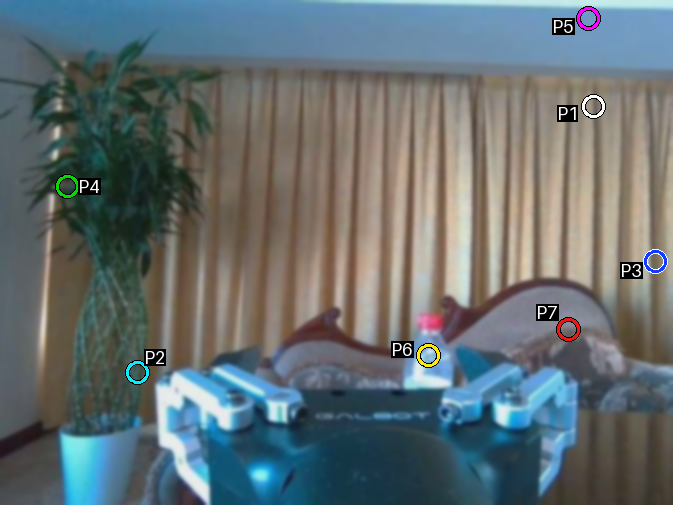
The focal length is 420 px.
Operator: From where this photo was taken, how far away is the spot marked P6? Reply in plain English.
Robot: About 0.54 metres from the camera.
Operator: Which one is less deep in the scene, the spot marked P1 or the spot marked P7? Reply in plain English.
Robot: Pretty sure it's the spot marked P7.
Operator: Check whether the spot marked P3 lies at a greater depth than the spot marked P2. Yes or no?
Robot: Yes
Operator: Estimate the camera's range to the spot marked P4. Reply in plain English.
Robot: I'd estimate 1.82 metres.
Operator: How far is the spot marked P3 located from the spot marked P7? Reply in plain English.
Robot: Straight line: 1.33 metres.
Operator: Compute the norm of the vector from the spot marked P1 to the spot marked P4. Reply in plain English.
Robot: About 3.02 metres.
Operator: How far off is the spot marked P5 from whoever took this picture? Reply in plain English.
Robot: The spot marked P5 sits about 1.89 metres away.
